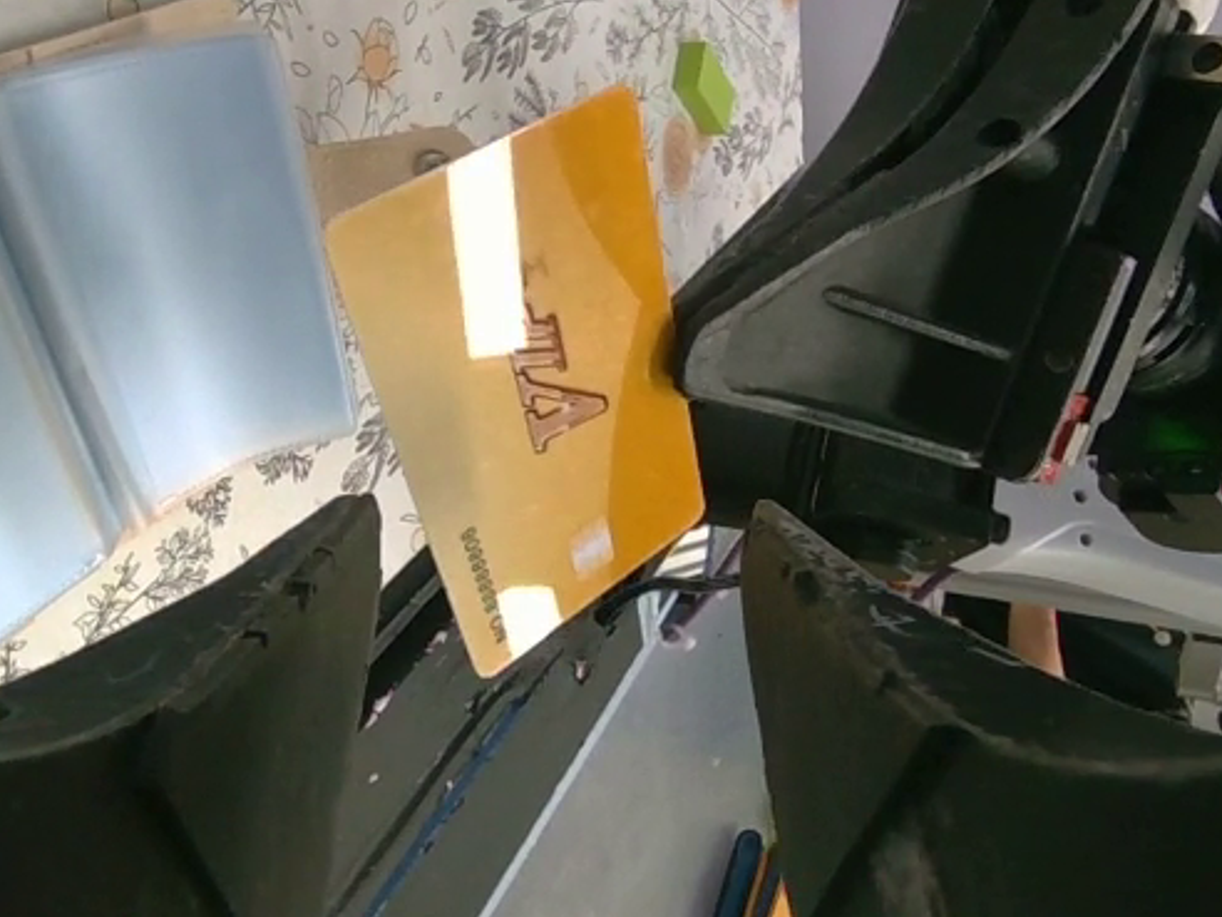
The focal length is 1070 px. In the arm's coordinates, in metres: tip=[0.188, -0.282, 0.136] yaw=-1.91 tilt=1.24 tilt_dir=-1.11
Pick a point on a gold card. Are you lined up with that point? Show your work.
Gold card: pixel (500, 269)
Spot straight below the gripper: (422, 503)
Error right in the image: about 0.007 m
Error up in the image: about 0.035 m
Image right, in the arm's axes = (cos(yaw), sin(yaw)) = (cos(-1.91), sin(-1.91)) = (-0.333, -0.943)
Image up, in the arm's axes = (-sin(yaw), cos(yaw)) = (0.943, -0.333)
Move = error right * image right + error up * image up = 0.007 * (-0.333, -0.943) + 0.035 * (0.943, -0.333) = (0.031, -0.018) m
Target = tip + move = (0.188, -0.282) + (0.031, -0.018) = (0.219, -0.300) m
Distance to move = sqrt(0.031^2 + (-0.018)^2) = 0.036 m
Lined up (within 0.02 m)? 0.036 >= 0.02, so no
